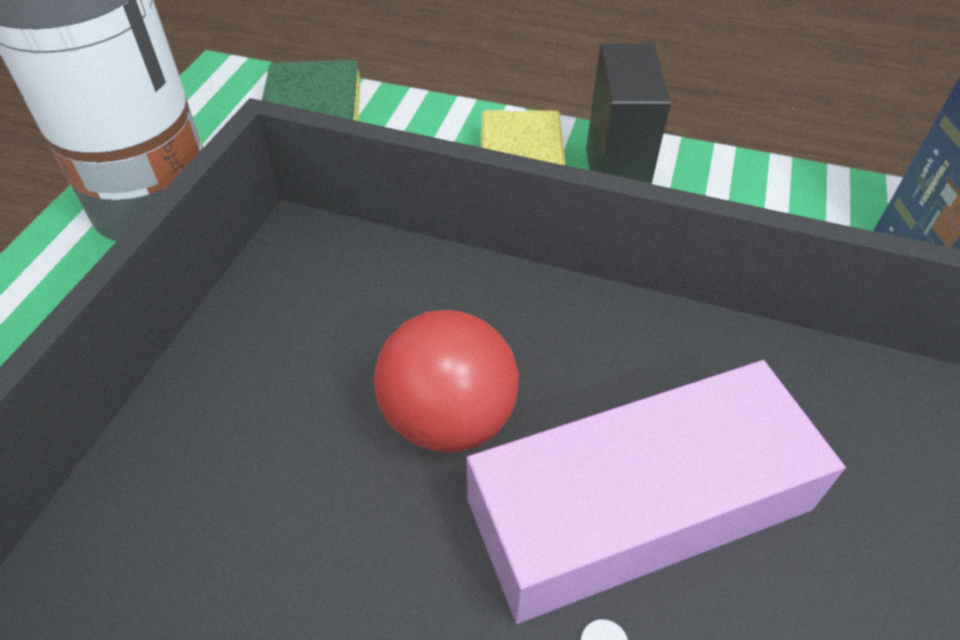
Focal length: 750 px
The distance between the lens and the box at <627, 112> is 46.7 centimetres.
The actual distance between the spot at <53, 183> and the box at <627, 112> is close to 163.2 centimetres.
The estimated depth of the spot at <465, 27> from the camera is 213.5 centimetres.
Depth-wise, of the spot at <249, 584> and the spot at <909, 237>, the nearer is the spot at <249, 584>.
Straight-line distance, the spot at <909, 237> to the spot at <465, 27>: 186.2 centimetres.
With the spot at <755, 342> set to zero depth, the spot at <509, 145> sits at 8.5 centimetres.
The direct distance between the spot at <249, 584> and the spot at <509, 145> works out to 33.5 centimetres.
